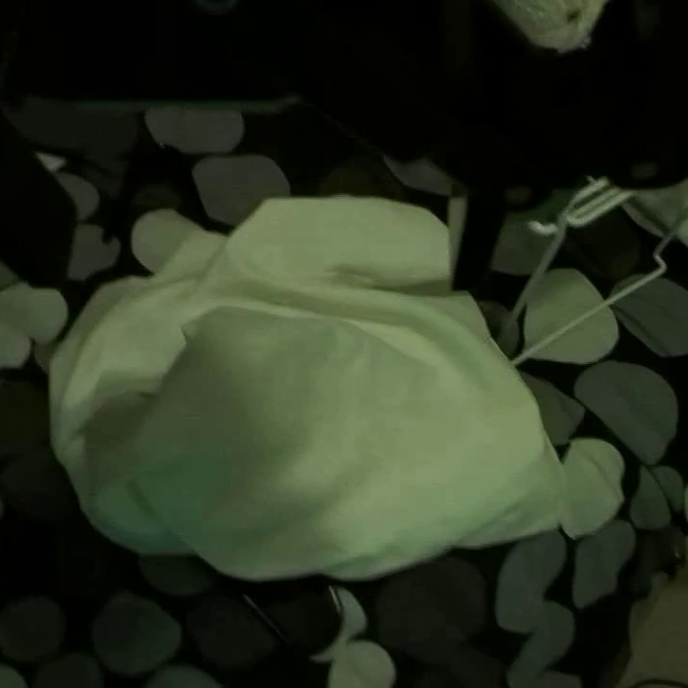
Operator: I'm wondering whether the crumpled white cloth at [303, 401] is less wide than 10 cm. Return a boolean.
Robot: False
